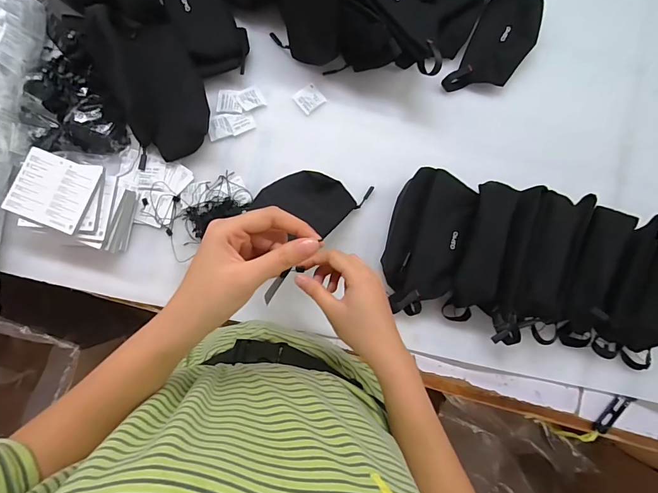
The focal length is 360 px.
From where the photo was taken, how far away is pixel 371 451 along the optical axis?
27.0 cm

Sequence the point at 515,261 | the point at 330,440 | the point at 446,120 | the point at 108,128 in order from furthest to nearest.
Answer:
the point at 446,120 > the point at 108,128 > the point at 515,261 > the point at 330,440

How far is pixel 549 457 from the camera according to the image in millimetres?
996

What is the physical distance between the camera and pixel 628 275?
1.651 ft

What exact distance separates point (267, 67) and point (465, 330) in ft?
1.695

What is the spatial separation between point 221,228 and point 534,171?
0.557 metres

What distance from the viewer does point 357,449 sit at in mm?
264

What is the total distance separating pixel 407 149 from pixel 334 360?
0.353 meters

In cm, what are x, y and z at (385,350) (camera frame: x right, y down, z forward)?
(5.5, 10.1, 35.8)

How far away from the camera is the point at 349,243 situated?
0.556 metres

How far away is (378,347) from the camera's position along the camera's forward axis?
1.172 ft

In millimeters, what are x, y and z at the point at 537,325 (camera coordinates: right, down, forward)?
(292, 110, 511)

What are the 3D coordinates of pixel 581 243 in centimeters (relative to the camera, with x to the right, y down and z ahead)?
(35.1, -0.5, 50.3)

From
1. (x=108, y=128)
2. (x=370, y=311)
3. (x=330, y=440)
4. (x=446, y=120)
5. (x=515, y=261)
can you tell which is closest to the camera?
(x=330, y=440)

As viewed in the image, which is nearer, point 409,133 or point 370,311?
point 370,311

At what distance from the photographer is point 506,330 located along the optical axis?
474mm

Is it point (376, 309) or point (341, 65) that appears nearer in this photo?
point (376, 309)

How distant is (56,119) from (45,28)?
0.178 meters

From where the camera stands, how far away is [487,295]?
499mm

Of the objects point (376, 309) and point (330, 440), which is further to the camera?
point (376, 309)

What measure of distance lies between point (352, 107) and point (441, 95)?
0.151 m

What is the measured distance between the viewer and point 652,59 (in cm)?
58.9

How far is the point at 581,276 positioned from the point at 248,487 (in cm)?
50.6
